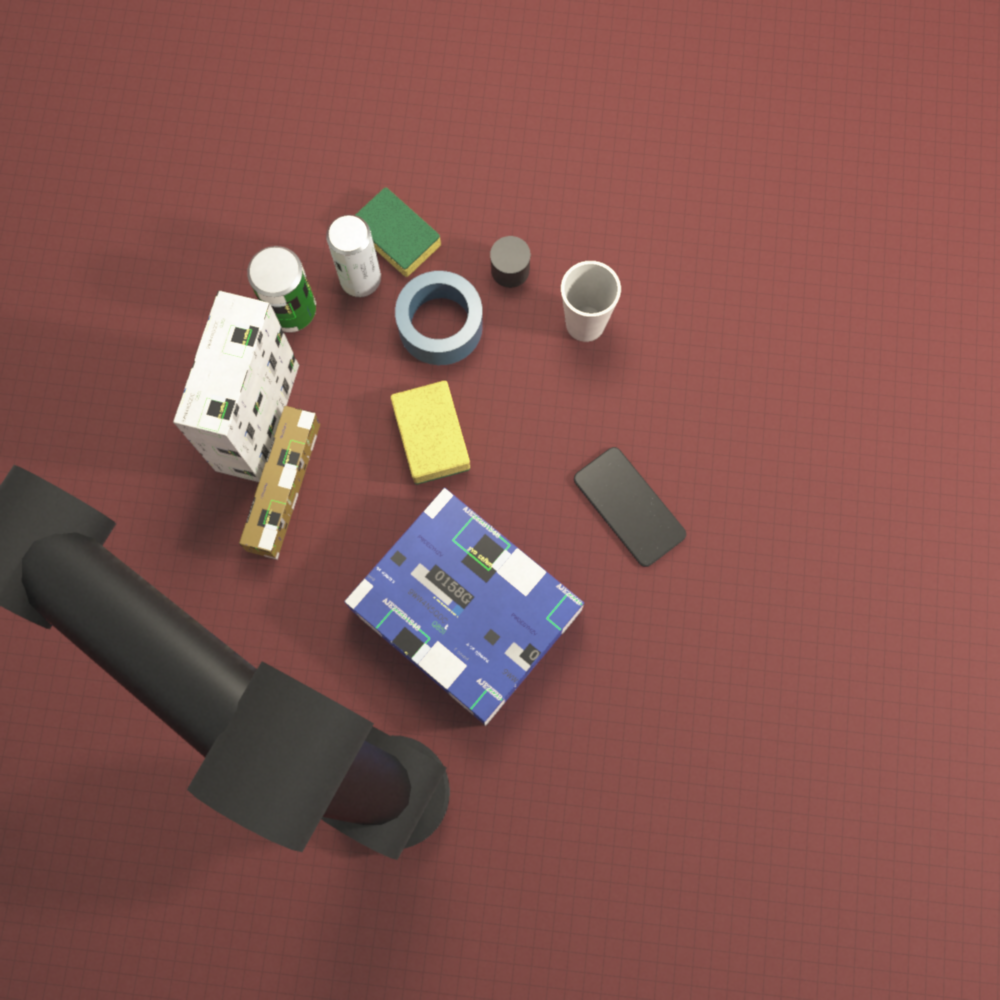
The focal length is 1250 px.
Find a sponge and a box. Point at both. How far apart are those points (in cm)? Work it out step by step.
Sponge: at (398, 232), depth ≈ 161.4 cm
Box: at (464, 605), depth ≈ 146.1 cm
Gap across the image ≈ 47.7 cm
Depth gap = 161.4 − 146.1 = 15.3 cm
Distance = √(gap across the image² + depth gap²) = √(47.7² + 15.3²) = 50.1 cm
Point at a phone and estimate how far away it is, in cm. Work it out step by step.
Position in the image: (630, 506)
Opposite edges: (593, 460), (667, 552)
Size in the image = √((667 − 593)² + (552 − 460)²) = 118 px
Real size ≈ 14.6 cm
Distance from the camera = focal length × real size ÷ size in the image = 1250 × 14.6 ÷ 118 = 154.7 cm
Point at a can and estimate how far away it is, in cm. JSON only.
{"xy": [282, 287], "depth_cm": 149.6}
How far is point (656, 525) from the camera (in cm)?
154.0
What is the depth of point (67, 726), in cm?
149.4
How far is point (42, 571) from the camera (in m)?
1.02
